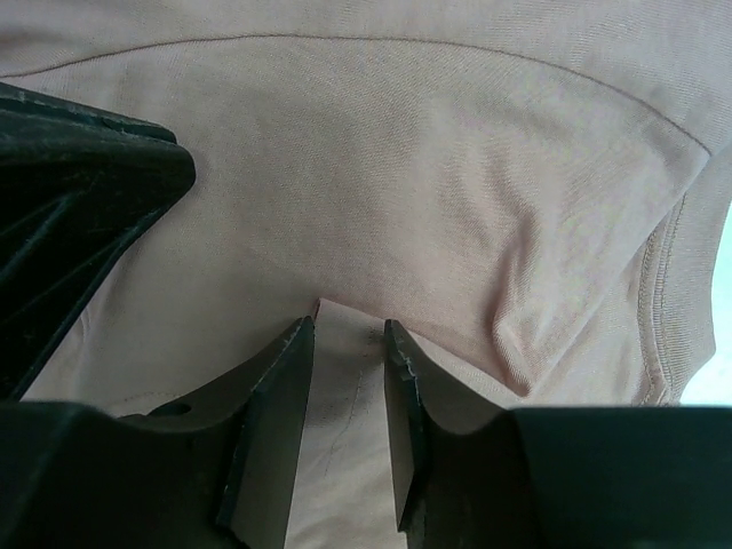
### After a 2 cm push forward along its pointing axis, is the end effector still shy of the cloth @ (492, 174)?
Yep

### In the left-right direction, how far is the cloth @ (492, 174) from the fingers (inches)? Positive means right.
1.9

